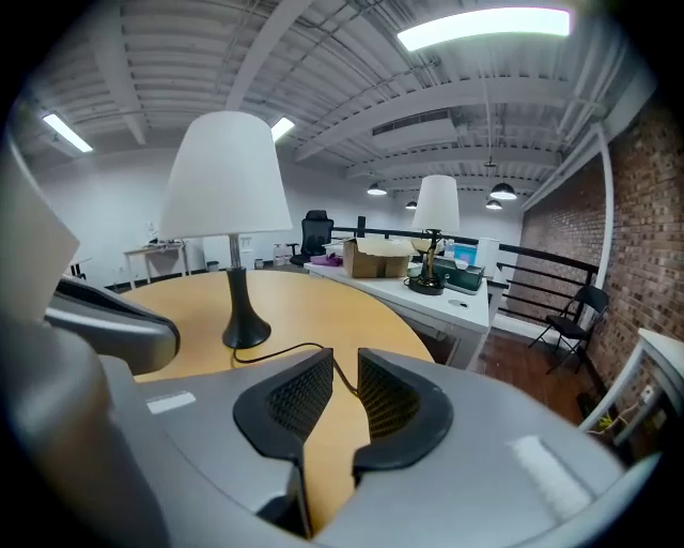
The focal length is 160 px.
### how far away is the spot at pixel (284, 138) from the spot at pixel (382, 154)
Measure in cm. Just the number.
244.0

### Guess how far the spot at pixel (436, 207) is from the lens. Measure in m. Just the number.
0.426

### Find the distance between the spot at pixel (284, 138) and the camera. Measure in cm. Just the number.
293.2

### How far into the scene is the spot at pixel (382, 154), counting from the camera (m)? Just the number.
3.636

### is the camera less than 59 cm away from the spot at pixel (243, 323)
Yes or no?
yes

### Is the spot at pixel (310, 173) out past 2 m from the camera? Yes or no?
yes

